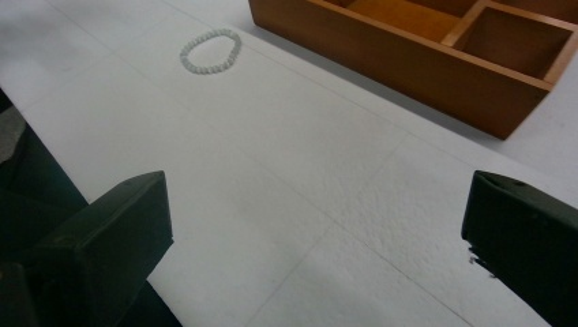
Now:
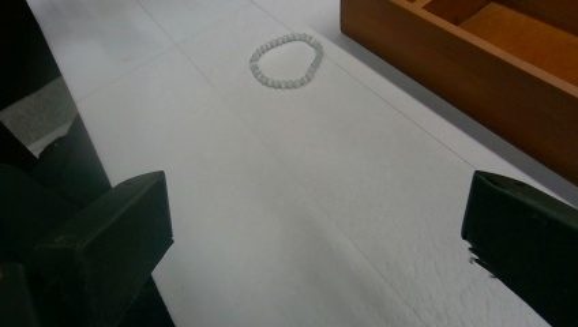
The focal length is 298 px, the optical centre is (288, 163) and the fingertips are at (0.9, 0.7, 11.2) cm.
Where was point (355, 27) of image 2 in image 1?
[266, 20]
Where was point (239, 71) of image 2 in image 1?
[172, 65]
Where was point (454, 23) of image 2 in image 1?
[342, 6]
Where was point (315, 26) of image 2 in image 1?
[233, 22]
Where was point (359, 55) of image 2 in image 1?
[271, 40]
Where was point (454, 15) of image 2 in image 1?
[339, 1]
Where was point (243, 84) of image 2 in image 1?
[176, 75]
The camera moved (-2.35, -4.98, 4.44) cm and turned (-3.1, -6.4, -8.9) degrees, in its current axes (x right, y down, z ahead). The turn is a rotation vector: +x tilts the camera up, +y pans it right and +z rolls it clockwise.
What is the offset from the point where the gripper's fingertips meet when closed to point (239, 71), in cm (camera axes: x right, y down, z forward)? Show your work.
Match in image 1: (172, 65)
Lens distortion: small
With the camera's turn undone = (172, 65) rotated by (3.1, 6.4, 8.9) degrees = (224, 36)
Shift in y = 36 - 71 = -35 px
Pixels from centre = 36 - 163 = -127 px
Depth = (focal length * move down - pixels from centre * move ahead) / shift = (298 * (-4.98) - (-127) * 4.44) / (-35) = (-1484.04 - (-563.88)) / (-35) = -920.16 / (-35) = 26.3 cm
Right of the camera = (x - centre x) * depth / focal length = (239 - 288) * 26.3 / 298 = -4.3 cm
Down from the camera = (y - centre y) * depth / focal length = (71 - 163) * 26.3 / 298 = -8.1 cm
Offset = (right, down, depth) - fingertips = (-4.3, -8.1, 26.3) - (0.9, 0.7, 11.2) = (-5.2, -8.8, 15.1) cm
Would closing now pinch that exact spot? no
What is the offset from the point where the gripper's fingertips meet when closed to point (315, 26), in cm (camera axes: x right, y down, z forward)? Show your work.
Match in image 1: (233, 22)
Lens distortion: small
With the camera's turn undone = (233, 22) rotated by (3.1, 6.4, 8.9) degrees = (290, -1)
Shift in y = -1 - 26 = -27 px
Pixels from centre = -1 - 163 = -164 px
Depth = (focal length * move down - pixels from centre * move ahead) / shift = (298 * (-4.98) - (-164) * 4.44) / (-27) = (-1484.04 - (-728.16)) / (-27) = -755.88 / (-27) = 28.0 cm
Right of the camera = (x - centre x) * depth / focal length = (315 - 288) * 28.0 / 298 = 2.5 cm
Down from the camera = (y - centre y) * depth / focal length = (26 - 163) * 28.0 / 298 = -12.9 cm
Offset = (right, down, depth) - fingertips = (2.5, -12.9, 28.0) - (0.9, 0.7, 11.2) = (1.6, -13.6, 16.8) cm
Would closing now pinch that exact spot? no
